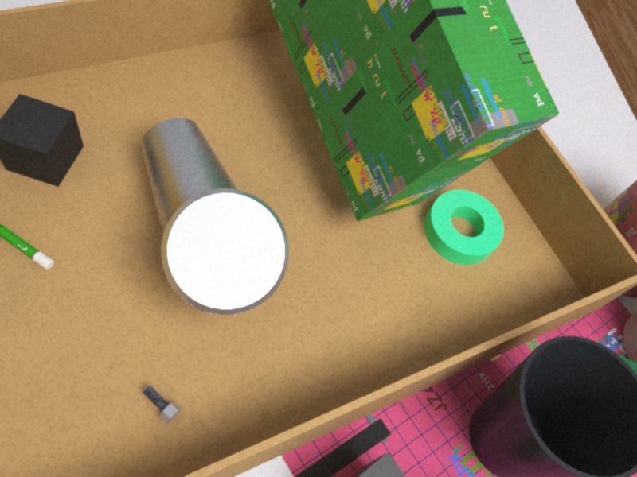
### How far is the can at pixel (224,251) from the cube at pixel (39,140)?
Around 18.8 cm

### Say the depth of the bolt at pixel (162,405).
Around 41.1 cm

### Is the can at pixel (224,251) more remote from the camera than the spot at pixel (304,45)?
No

### depth from camera for the cube at pixel (39,140)
Around 45.4 cm

